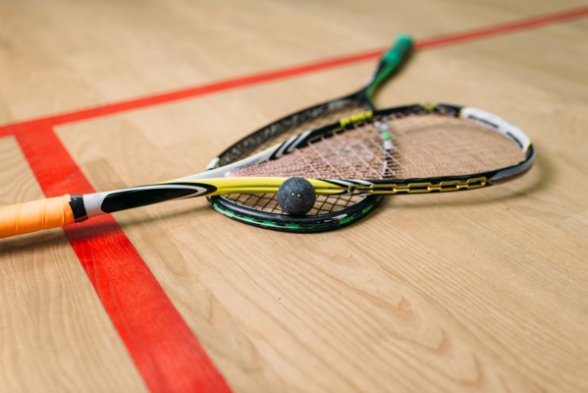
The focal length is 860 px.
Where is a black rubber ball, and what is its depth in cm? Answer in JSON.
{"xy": [296, 196], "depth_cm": 94.1}
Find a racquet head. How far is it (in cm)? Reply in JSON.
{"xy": [397, 154], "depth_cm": 111.1}
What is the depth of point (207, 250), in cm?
94.6
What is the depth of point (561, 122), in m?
1.246
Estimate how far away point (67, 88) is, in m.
1.366
